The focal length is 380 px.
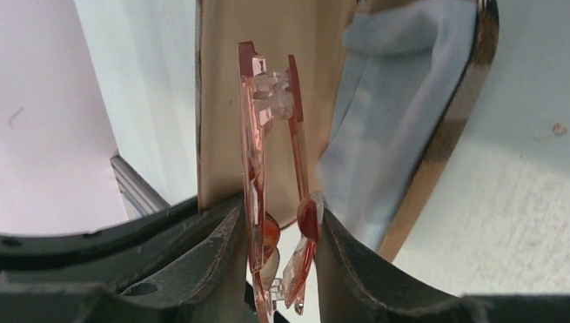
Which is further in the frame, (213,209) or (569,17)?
(213,209)

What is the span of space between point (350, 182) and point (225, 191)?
2.47 inches

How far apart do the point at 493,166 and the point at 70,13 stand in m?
0.63

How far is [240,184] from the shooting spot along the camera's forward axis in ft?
0.63

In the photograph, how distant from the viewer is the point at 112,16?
0.41 m

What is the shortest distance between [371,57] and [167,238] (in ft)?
0.41

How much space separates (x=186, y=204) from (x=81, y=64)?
1.707 feet

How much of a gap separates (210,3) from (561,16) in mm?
109

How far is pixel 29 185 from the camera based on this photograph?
0.62m

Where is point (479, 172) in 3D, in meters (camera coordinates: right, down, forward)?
(0.078, 0.005, 0.149)

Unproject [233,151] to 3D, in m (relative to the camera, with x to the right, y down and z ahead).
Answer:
(-0.024, -0.004, 0.175)

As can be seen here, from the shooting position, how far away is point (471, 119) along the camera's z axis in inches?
5.71

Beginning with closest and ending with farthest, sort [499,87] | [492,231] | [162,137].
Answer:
[499,87] → [492,231] → [162,137]

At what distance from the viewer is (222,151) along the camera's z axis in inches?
6.73

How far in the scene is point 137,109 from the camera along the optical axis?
0.47 metres

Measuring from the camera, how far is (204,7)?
125 mm

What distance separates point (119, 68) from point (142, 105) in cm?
6.0

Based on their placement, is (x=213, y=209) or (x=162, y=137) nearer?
(x=213, y=209)

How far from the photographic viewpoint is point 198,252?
0.10 metres

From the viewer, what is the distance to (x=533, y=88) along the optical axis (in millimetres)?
124

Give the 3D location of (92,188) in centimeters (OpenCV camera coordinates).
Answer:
(-36.0, 5.1, 69.7)

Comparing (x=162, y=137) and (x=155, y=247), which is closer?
(x=155, y=247)

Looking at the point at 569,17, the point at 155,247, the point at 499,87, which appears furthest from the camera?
the point at 155,247
